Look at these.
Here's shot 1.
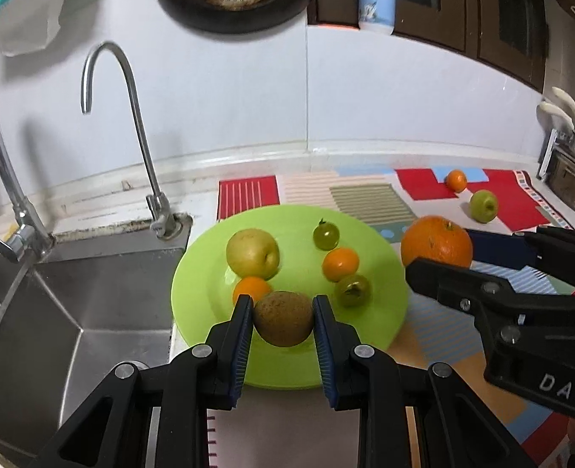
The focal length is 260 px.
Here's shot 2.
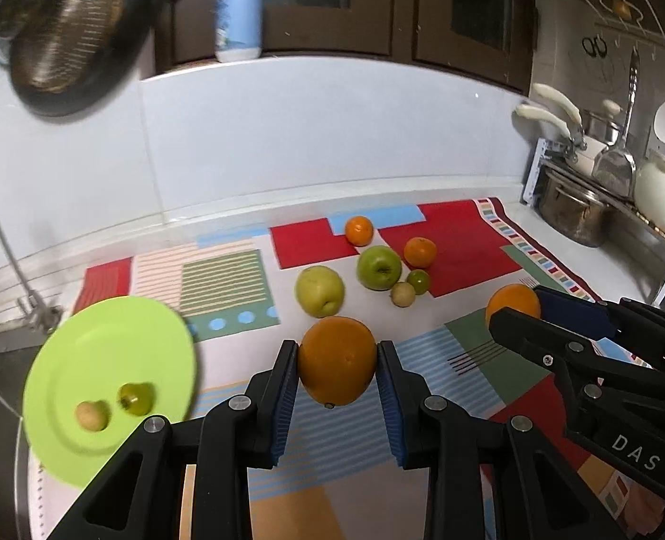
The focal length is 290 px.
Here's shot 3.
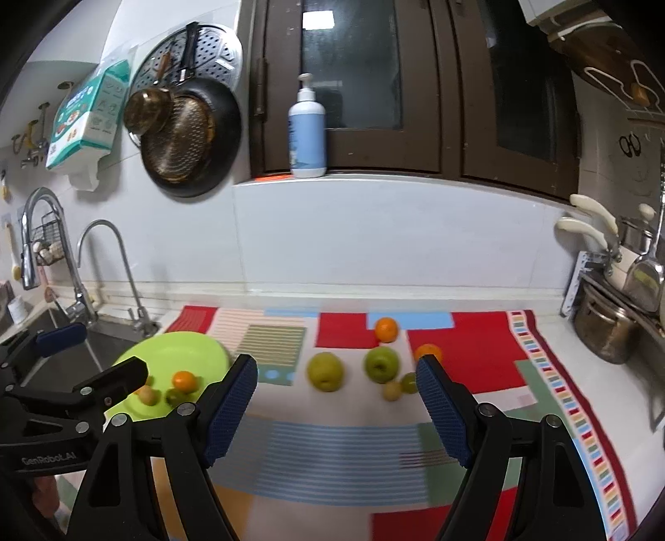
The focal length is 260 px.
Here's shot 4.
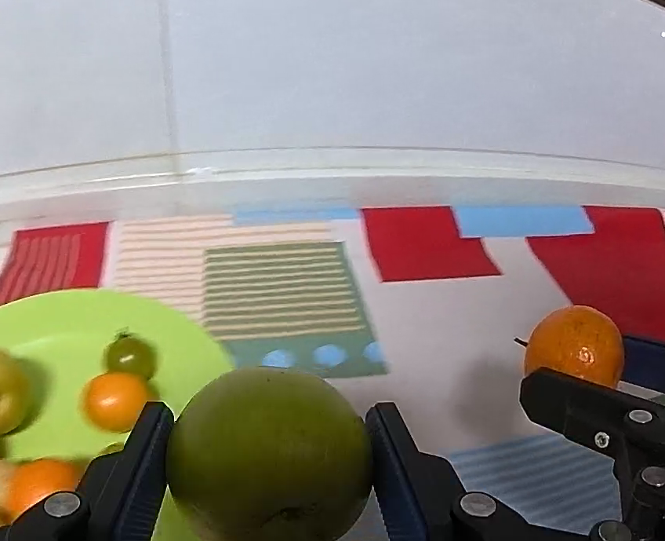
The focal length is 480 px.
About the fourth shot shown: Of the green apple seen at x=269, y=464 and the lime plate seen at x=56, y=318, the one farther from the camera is the lime plate.
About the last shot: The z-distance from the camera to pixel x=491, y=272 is 37.6 centimetres.
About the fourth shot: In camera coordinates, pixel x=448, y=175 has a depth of 41.4 centimetres.
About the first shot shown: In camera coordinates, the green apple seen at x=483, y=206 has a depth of 30.4 centimetres.
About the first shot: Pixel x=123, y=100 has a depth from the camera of 29.8 centimetres.
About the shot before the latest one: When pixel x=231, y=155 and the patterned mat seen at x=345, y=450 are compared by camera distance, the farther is pixel x=231, y=155.
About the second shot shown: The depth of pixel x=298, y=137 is 36.3 centimetres.
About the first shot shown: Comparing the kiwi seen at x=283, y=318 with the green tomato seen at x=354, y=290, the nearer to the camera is the kiwi.
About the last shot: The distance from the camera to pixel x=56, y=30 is 28.2 centimetres.
